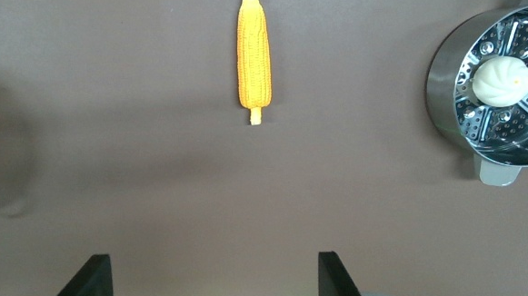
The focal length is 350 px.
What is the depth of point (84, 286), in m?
0.123
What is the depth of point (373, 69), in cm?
55.9
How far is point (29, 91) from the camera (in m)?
0.563
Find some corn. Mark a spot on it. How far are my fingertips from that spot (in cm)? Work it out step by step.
Where the fingertips would meet: pixel (216, 257), depth ≈ 16.4 cm
Corn: pixel (254, 73), depth ≈ 51.8 cm
Ahead = object depth − fingertip depth = 51.8 − 16.4 = 35.4 cm
Right of the fingertips ≈ 3.2 cm
Down from the fingertips ≈ -14.3 cm
Distance = √(ahead² + right² + down²) = √(35.4² + 3.2² + (-14.3)²) = 38.3 cm
